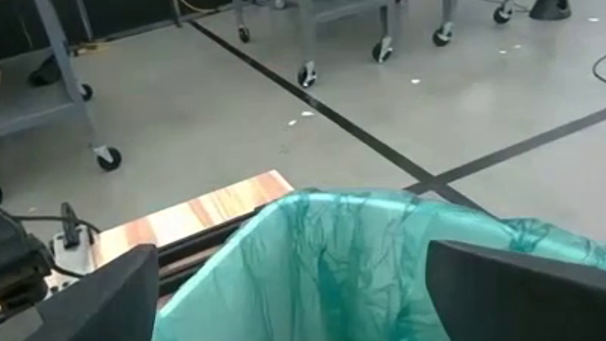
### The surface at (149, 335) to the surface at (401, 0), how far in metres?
4.42

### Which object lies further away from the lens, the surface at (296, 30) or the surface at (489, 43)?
surface at (296, 30)

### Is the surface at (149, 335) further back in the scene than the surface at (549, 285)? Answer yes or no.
Yes.

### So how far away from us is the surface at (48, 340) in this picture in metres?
0.06

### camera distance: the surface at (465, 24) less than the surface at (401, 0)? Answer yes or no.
Yes.

